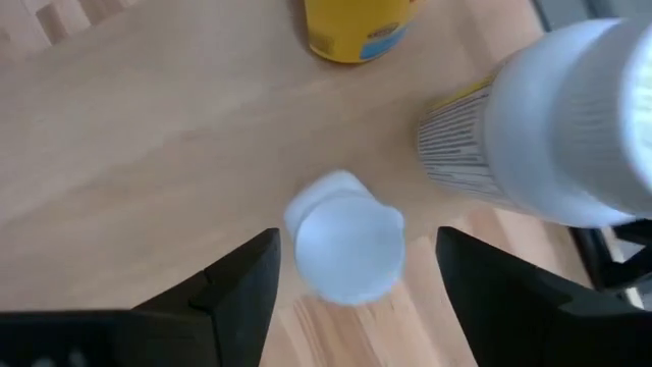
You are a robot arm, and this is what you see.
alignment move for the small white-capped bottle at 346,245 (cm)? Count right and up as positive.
[-0.6, -0.3]

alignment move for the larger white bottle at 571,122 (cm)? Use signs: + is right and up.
[4.9, 4.1]

